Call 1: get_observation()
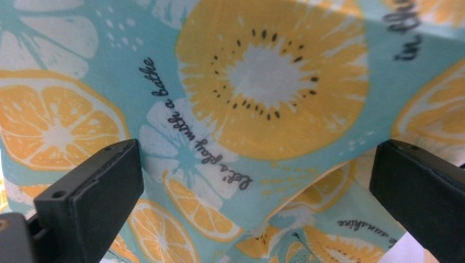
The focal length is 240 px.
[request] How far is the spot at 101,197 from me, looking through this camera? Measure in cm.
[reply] 6.6 centimeters
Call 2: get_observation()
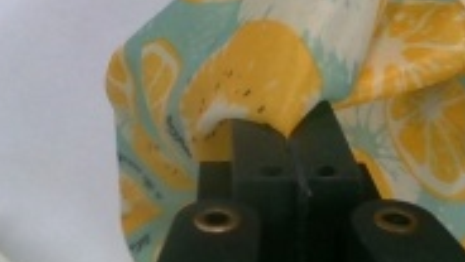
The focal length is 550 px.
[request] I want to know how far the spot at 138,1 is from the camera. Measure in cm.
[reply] 44.8 centimeters
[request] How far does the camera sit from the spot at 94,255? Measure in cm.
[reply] 34.2 centimeters
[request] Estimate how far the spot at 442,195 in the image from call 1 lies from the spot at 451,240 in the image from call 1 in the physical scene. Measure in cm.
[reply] 1.1 centimeters
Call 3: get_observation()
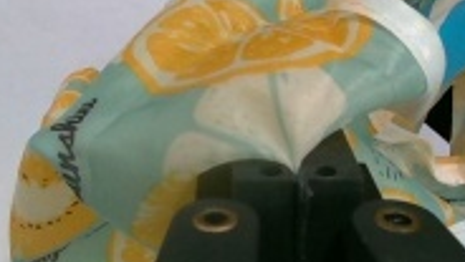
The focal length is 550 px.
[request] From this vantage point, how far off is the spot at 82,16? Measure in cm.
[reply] 42.7 centimeters
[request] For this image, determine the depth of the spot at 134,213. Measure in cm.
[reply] 10.5 centimeters
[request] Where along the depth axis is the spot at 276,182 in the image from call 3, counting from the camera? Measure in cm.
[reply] 8.3 centimeters
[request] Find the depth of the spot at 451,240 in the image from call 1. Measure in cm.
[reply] 6.0 centimeters
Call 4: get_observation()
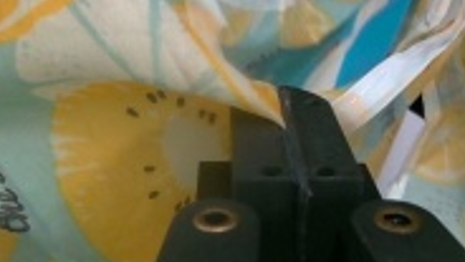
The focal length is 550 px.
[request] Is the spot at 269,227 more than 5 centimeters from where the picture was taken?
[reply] yes
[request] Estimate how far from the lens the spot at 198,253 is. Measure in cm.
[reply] 6.7 centimeters
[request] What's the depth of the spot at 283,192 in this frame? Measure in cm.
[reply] 8.3 centimeters
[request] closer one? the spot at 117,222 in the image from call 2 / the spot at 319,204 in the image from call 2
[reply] the spot at 319,204 in the image from call 2
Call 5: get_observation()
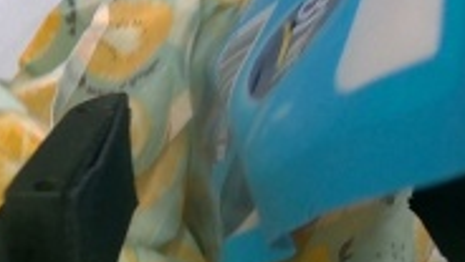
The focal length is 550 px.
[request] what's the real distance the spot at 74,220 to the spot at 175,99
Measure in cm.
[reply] 11.9 centimeters
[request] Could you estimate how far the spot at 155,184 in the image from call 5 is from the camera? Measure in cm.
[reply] 18.4 centimeters
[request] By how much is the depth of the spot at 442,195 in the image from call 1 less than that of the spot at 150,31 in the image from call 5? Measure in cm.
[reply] 13.6 centimeters
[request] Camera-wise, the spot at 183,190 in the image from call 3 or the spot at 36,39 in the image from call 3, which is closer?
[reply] the spot at 183,190 in the image from call 3
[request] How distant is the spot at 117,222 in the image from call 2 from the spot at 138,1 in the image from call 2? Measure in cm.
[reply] 19.1 centimeters
